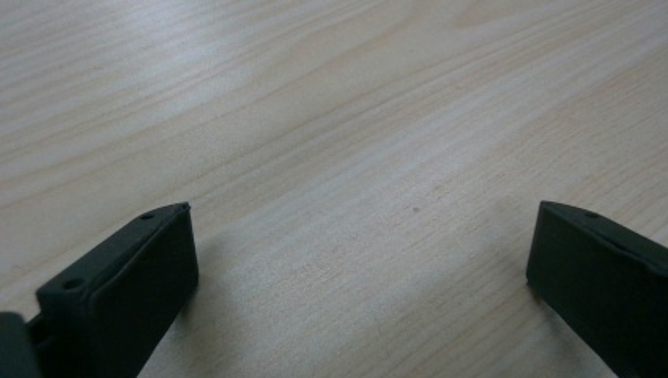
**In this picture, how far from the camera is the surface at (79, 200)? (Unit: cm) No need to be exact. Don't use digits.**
Eleven centimetres

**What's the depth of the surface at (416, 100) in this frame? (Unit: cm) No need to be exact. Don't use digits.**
Thirteen centimetres

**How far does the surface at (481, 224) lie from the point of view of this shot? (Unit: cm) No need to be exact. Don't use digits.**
Eleven centimetres

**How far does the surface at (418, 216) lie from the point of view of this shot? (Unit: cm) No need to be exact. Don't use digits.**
Eleven centimetres

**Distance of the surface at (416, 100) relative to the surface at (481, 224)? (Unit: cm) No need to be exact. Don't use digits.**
Five centimetres

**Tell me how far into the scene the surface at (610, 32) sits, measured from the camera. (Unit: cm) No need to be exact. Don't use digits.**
Fifteen centimetres

